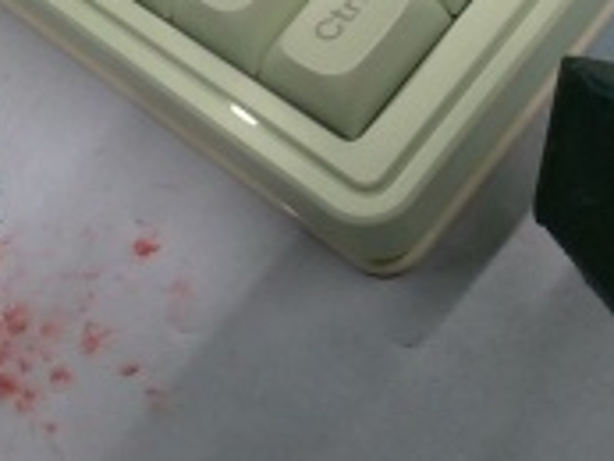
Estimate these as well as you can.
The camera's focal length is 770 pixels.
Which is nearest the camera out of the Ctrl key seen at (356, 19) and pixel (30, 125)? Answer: the Ctrl key seen at (356, 19)
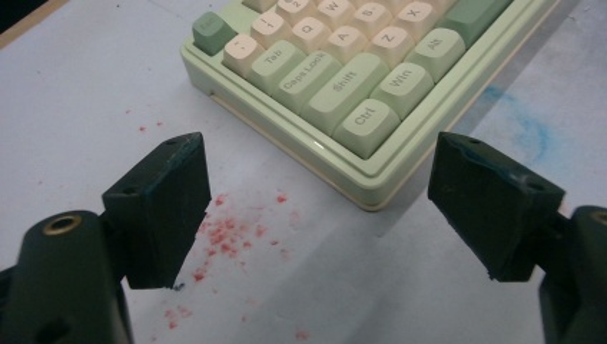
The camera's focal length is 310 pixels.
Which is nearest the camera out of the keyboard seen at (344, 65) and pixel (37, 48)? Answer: the keyboard seen at (344, 65)
